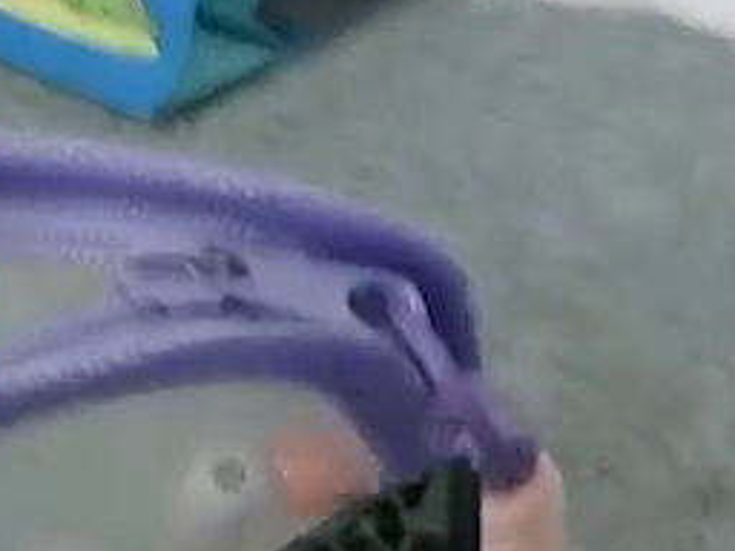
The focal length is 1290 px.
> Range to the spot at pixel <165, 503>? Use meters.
Its depth is about 0.376 meters.
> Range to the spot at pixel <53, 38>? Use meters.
Its depth is about 0.568 meters.
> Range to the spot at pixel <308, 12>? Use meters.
Its depth is about 0.588 meters.
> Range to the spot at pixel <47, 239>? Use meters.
Its depth is about 0.151 meters.
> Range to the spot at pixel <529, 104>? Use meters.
Its depth is about 0.495 meters.
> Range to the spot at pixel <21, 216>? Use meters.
Its depth is about 0.150 meters.
